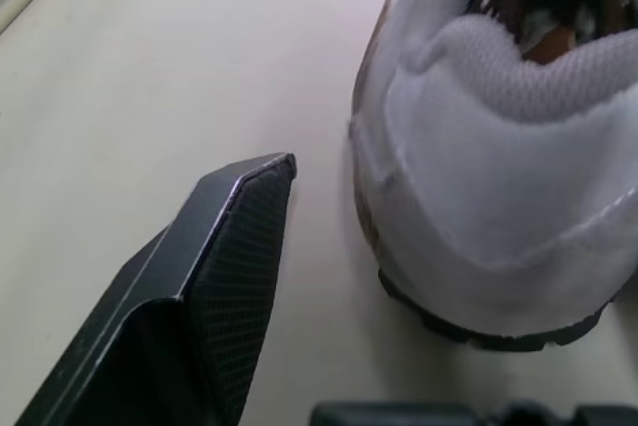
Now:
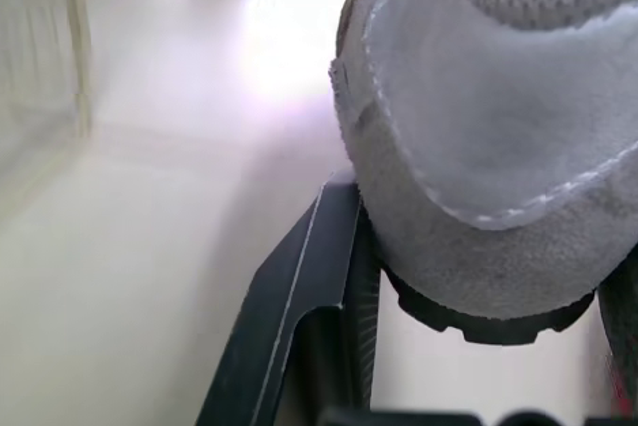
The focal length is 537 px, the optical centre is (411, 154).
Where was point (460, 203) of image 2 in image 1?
moved
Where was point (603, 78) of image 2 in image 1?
moved
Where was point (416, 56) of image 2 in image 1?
moved
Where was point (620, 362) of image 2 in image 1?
on the gripper
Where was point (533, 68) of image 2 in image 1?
moved
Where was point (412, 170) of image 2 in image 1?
moved
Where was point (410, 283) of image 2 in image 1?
on the gripper
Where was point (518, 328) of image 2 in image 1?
on the gripper
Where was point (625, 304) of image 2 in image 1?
on the gripper
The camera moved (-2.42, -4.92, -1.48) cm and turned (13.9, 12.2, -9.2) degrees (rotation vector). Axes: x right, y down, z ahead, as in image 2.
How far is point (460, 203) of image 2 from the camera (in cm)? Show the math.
Same point in image 1: it moved, so can't triangulate
Estimated depth ~ 6.1 cm
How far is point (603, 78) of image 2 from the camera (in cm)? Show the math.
Same point in image 1: it moved, so can't triangulate
Estimated depth ~ 5.6 cm
